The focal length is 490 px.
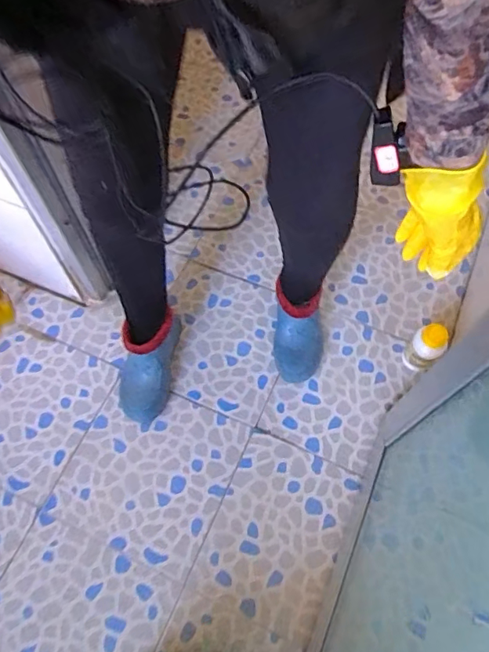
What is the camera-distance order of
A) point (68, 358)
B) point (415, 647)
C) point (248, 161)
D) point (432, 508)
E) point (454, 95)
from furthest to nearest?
point (248, 161), point (68, 358), point (432, 508), point (415, 647), point (454, 95)

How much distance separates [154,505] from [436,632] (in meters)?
0.52

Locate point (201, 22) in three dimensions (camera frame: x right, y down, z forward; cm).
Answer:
(-3.4, -23.9, 38.3)

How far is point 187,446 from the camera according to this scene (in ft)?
3.00

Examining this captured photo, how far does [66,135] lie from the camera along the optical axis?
56.0 cm

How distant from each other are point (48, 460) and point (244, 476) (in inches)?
14.62

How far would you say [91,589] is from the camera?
81.9 cm

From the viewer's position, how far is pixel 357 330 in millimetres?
1010

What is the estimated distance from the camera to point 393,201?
1121 mm

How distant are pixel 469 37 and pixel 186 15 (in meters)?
0.22

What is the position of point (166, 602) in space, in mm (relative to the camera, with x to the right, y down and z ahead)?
(-130, 461, 813)

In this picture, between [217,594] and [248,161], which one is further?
[248,161]

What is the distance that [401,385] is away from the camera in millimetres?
951

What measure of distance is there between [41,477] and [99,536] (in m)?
0.16

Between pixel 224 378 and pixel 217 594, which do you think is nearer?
pixel 217 594

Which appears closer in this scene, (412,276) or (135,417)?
(135,417)

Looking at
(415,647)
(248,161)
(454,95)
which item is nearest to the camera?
(454,95)

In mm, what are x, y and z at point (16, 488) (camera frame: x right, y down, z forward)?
(-419, 298, 894)

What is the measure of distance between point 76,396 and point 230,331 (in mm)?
335

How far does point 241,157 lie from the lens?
121.0 centimetres

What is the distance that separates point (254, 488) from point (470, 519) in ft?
1.27

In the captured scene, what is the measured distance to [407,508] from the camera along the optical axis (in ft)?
2.88

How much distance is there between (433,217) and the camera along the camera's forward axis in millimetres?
469
